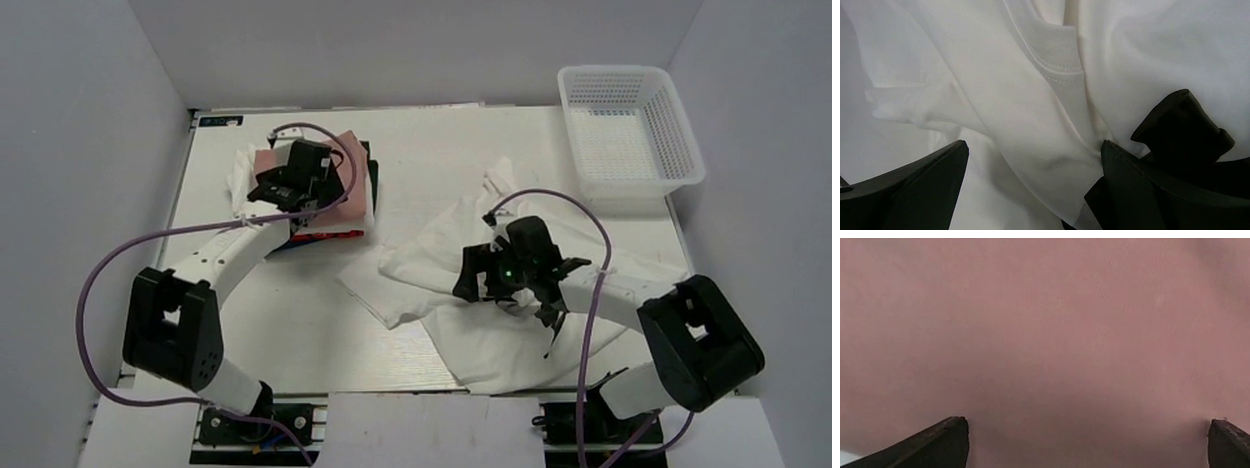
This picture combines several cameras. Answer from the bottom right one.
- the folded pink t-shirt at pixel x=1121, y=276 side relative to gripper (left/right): Right.
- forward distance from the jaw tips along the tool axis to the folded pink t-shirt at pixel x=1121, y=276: 0.05 metres.
